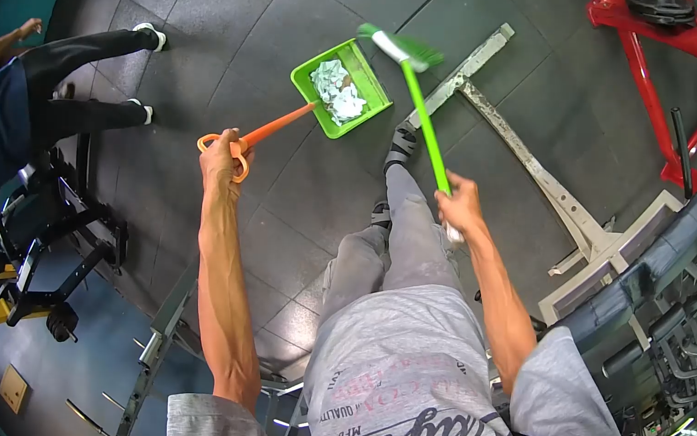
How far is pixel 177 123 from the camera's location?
1.296 meters

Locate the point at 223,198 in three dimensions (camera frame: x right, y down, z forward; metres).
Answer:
(-0.175, -0.027, 0.370)

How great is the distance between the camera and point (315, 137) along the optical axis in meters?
1.178

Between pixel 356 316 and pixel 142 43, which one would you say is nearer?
pixel 356 316

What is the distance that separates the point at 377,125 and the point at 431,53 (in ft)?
1.238

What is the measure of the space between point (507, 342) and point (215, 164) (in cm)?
50.3

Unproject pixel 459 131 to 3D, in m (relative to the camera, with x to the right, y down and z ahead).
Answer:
(0.455, -0.363, 1.077)

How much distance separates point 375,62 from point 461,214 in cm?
81.1

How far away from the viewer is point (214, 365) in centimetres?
30.5

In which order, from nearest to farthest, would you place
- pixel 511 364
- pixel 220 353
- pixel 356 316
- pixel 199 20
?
pixel 220 353 → pixel 511 364 → pixel 356 316 → pixel 199 20

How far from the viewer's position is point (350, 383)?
0.964 ft

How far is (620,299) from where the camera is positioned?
394 mm

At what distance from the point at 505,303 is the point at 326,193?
1.063m

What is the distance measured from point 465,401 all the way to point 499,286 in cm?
21.5

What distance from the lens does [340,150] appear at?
121.4 cm

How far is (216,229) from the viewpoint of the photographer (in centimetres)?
35.9

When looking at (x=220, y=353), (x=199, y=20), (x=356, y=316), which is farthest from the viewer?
(x=199, y=20)

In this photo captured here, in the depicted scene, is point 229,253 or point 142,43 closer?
point 229,253

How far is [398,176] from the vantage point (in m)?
1.066

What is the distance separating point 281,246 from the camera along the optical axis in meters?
1.531

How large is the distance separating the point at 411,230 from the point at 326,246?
823 millimetres

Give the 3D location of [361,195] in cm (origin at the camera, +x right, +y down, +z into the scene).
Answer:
(6.2, -10.6, 133.4)

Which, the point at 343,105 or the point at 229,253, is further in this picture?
the point at 343,105
